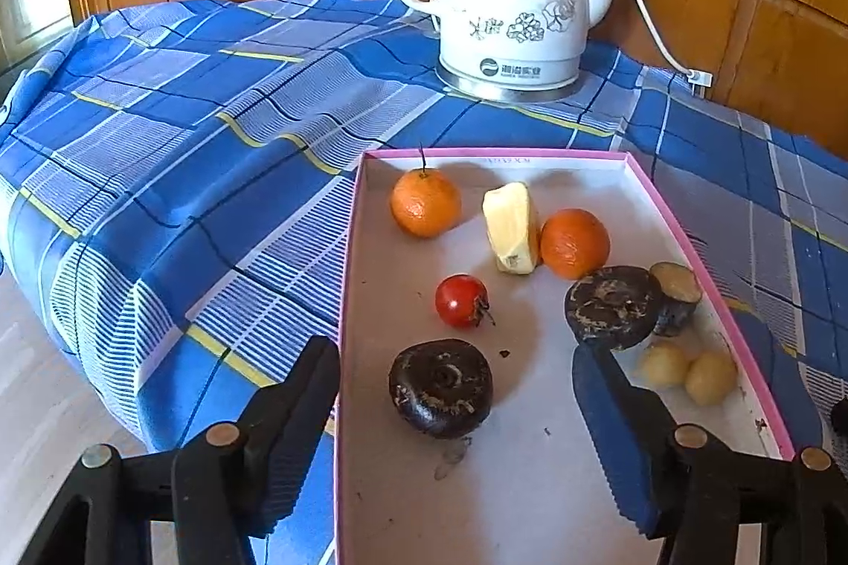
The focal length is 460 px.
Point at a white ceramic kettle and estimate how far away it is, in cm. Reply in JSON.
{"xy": [510, 1], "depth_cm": 36.7}
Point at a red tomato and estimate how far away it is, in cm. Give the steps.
Position in the image: (462, 299)
Edge pixels: (434, 301), (489, 301)
Span in the image = 489 - 434 = 55 px
Physical span ≈ 2.6 cm
Depth = focal length × physical span / span in the image = 460 × 2.6 / 55 = 21.7 cm
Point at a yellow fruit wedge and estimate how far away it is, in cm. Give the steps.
Position in the image: (512, 227)
Edge pixels: (503, 185), (521, 275)
Span in the image = √((521 - 503)² + (275 - 185)²) = 92 px
Physical span ≈ 5.1 cm
Depth = focal length × physical span / span in the image = 460 × 5.1 / 92 = 25.5 cm
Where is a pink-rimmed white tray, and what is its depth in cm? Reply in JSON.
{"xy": [351, 269], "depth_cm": 22.5}
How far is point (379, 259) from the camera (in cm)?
25.7
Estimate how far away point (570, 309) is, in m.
0.218
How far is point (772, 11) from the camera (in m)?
0.415
